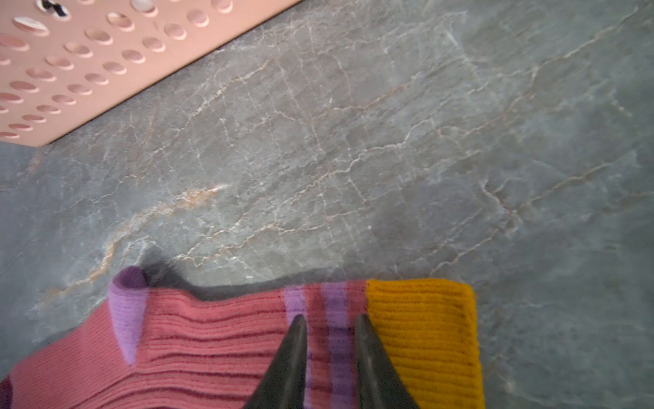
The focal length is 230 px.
<question>Say the depth of the spot at 324,317. Use centimeters. Format: JSON</question>
<answer>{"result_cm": 10.7}</answer>
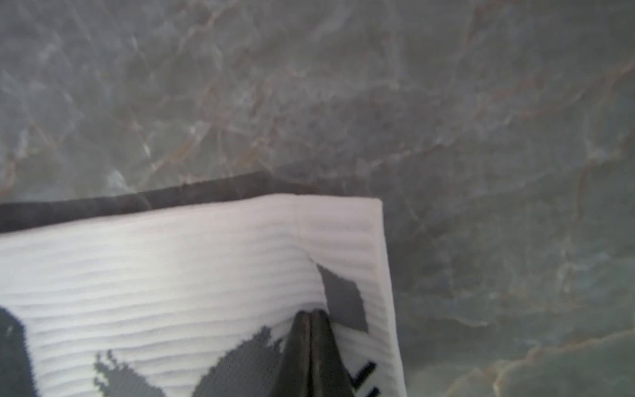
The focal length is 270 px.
<question>Say the depth of the spot at 275,71. Use centimeters. Format: JSON</question>
<answer>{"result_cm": 8.0}</answer>
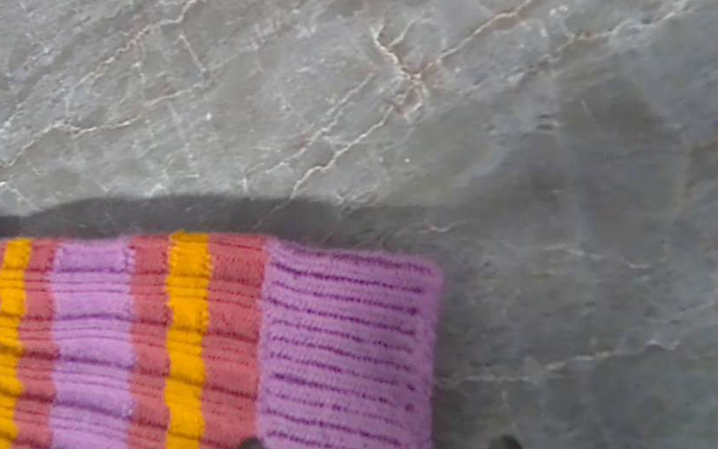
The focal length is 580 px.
<question>Say the depth of the spot at 28,98. Use centimeters. Format: JSON</question>
<answer>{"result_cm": 17.5}</answer>
